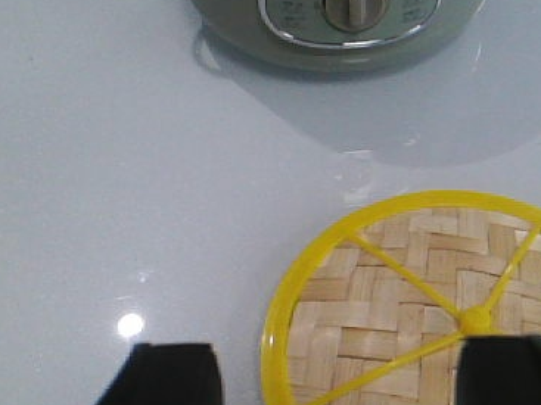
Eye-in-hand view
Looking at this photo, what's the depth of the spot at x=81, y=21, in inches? ~24 in.
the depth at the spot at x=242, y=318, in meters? ~0.42 m.
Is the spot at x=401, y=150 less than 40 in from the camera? Yes.
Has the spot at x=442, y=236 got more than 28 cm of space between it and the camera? Yes.
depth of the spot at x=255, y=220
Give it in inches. ~18 in.
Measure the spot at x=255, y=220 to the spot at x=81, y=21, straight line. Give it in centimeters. ~25 cm.
